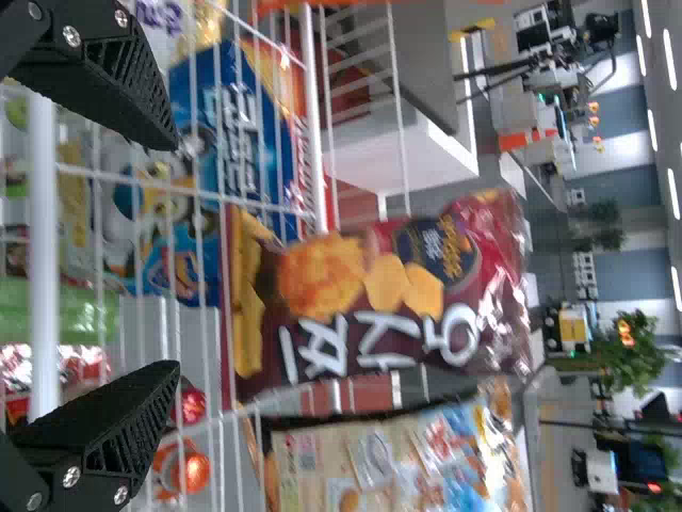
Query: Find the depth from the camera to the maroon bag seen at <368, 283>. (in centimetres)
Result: about 30 cm
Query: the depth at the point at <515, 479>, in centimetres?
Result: about 31 cm
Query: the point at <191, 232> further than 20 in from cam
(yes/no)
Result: no
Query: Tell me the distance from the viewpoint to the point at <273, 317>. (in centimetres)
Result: about 30 cm
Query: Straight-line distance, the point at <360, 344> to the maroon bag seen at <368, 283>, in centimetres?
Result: about 5 cm
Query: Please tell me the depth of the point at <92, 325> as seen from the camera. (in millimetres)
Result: about 438 mm
